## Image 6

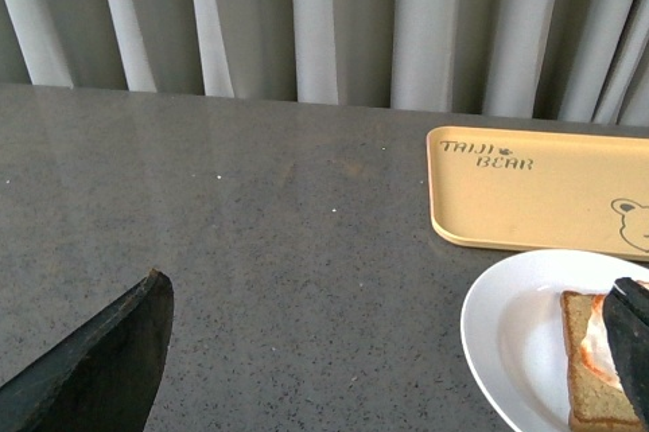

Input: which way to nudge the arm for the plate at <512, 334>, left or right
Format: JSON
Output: {"answer": "right"}
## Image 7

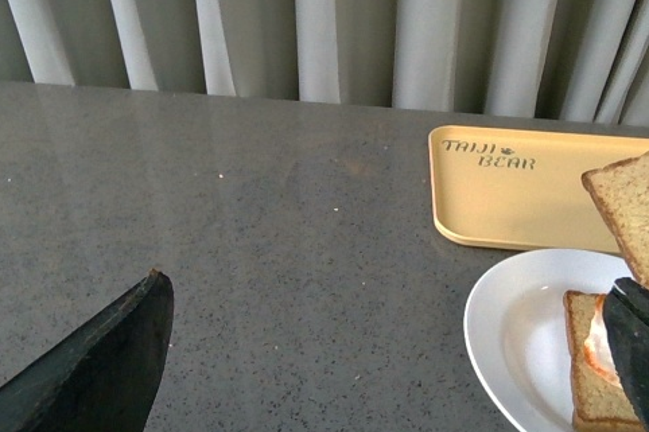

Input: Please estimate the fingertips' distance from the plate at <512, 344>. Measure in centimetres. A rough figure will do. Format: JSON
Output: {"answer_cm": 32}
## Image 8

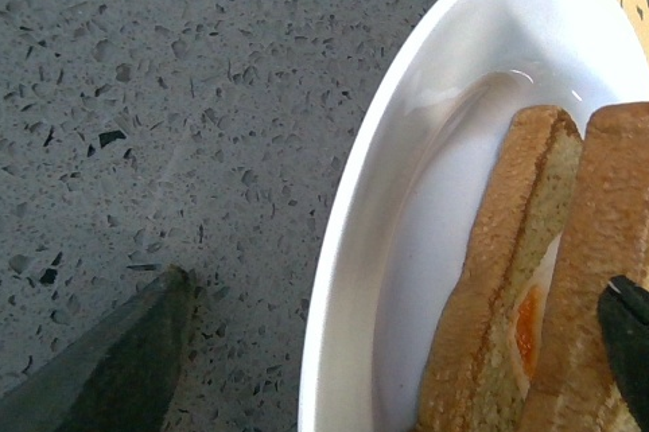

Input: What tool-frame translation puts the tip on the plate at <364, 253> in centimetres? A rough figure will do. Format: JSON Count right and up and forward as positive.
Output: {"right_cm": 0, "up_cm": 1, "forward_cm": 0}
